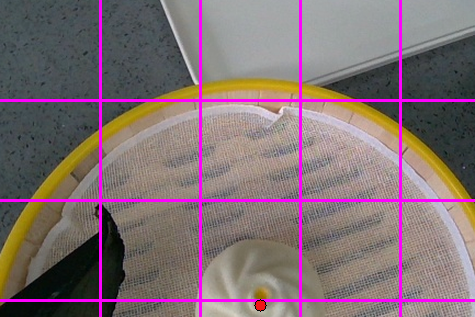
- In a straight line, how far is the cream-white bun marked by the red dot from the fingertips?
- approx. 8.6 cm
